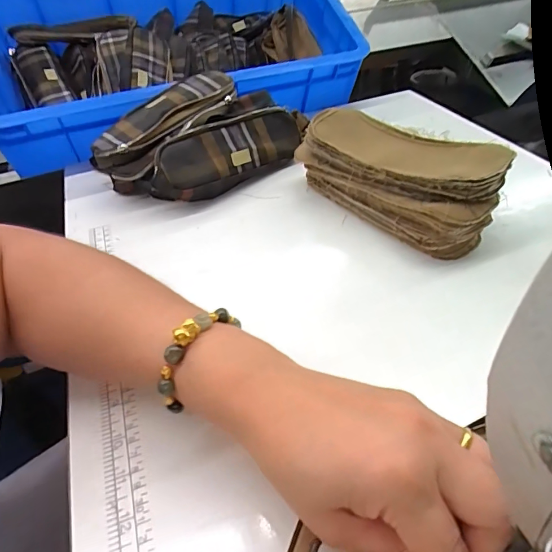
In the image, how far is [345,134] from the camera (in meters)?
0.431

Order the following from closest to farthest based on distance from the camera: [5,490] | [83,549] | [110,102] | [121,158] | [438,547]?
[438,547]
[83,549]
[5,490]
[121,158]
[110,102]

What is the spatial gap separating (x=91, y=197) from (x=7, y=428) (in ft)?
2.303

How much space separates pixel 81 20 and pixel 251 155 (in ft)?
1.577

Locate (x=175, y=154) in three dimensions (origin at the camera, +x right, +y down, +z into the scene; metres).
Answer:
(-0.108, -0.130, 0.451)

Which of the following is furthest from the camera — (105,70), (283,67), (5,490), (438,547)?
(105,70)

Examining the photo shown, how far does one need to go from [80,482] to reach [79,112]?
16.63 inches

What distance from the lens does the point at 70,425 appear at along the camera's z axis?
0.934 feet

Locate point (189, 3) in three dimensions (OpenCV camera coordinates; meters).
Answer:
(-0.158, -0.497, 0.767)

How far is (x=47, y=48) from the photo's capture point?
2.171 ft

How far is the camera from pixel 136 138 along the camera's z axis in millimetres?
457

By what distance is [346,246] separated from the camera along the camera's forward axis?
1.391 feet

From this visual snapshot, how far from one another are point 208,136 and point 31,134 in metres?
0.234

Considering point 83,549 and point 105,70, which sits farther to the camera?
point 105,70

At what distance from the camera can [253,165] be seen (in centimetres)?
48.2

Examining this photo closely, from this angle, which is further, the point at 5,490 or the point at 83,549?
the point at 5,490

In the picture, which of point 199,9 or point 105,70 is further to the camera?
point 199,9

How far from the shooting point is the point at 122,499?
0.243 m

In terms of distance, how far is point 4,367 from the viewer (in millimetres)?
897

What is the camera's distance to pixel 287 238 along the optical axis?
436mm

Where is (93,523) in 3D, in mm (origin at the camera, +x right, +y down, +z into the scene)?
(-102, 139, 236)

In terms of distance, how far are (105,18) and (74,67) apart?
0.120 meters

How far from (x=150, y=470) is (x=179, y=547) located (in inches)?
1.85
